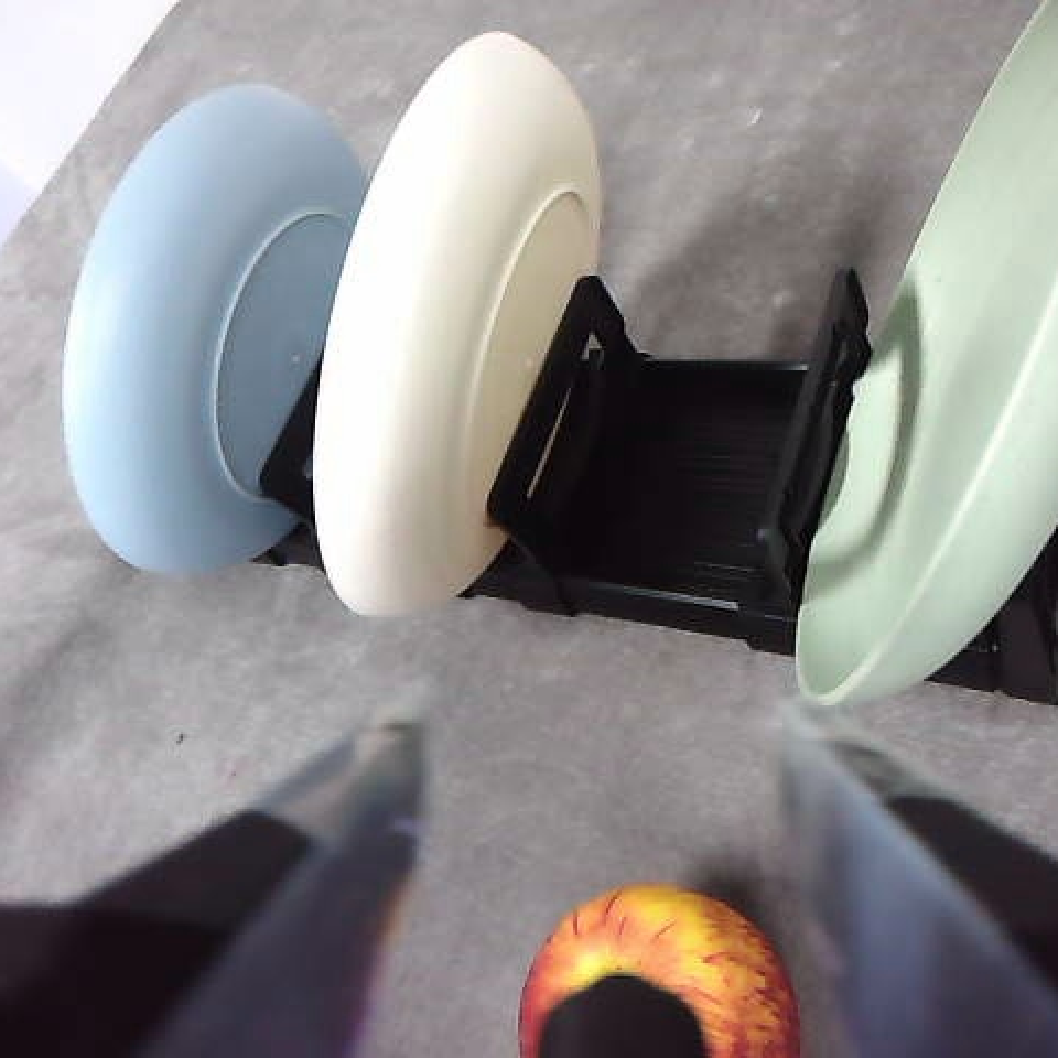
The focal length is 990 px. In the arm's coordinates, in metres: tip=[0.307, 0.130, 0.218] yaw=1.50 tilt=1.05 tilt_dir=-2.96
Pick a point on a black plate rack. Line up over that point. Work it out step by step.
Black plate rack: pixel (686, 497)
Where the gripper would land: (877, 1000)
Offset right in the image ≈ -0.045 m
Offset up in the image ≈ 0.183 m
Image right, in the arm's axes = (cos(yaw), sin(yaw)) = (cos(1.50), sin(1.50)) = (0.071, 0.997)
Image up, in the arm's axes = (-sin(yaw), cos(yaw)) = (-0.997, 0.071)
Move = offset right · image right + offset up · image up = -0.045 · (0.071, 0.997) + 0.183 · (-0.997, 0.071) = (-0.186, -0.032) m
New position = tip + move = (0.307, 0.130) + (-0.186, -0.032) = (0.121, 0.098) m
Length of the move = √((-0.186)² + (-0.032)²) = 0.189 m
Lined up before the move (within 0.02 m)? 0.189 ≥ 0.02, so no
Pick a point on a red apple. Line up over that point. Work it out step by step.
Red apple: pixel (660, 968)
Where the gripper would land: (877, 1000)
Offset right in the image ≈ -0.045 m
Offset up in the image ≈ 0.000 m
Image right, in the arm's axes = (cos(yaw), sin(yaw)) = (cos(1.50), sin(1.50)) = (0.071, 0.997)
Image up, in the arm's axes = (-sin(yaw), cos(yaw)) = (-0.997, 0.071)
Move = offset right · image right + offset up · image up = -0.045 · (0.071, 0.997) + 0.000 · (-0.997, 0.071) = (-0.003, -0.045) m
New position = tip + move = (0.307, 0.130) + (-0.003, -0.045) = (0.304, 0.085) m
Length of the move = √((-0.003)² + (-0.045)²) = 0.045 m
Lined up before the move (within 0.02 m)? 0.045 ≥ 0.02, so no
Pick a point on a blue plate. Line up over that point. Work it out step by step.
Blue plate: pixel (184, 331)
Where the gripper would land: (877, 1000)
Offset right in the image ≈ -0.171 m
Offset up in the image ≈ 0.185 m
Image right, in the arm's axes = (cos(yaw), sin(yaw)) = (cos(1.50), sin(1.50)) = (0.071, 0.997)
Image up, in the arm's axes = (-sin(yaw), cos(yaw)) = (-0.997, 0.071)
Move = offset right · image right + offset up · image up = -0.171 · (0.071, 0.997) + 0.185 · (-0.997, 0.071) = (-0.197, -0.157) m
New position = tip + move = (0.307, 0.130) + (-0.197, -0.157) = (0.110, -0.027) m
Length of the move = √((-0.197)² + (-0.157)²) = 0.252 m
Lined up before the move (within 0.02 m)? 0.252 ≥ 0.02, so no
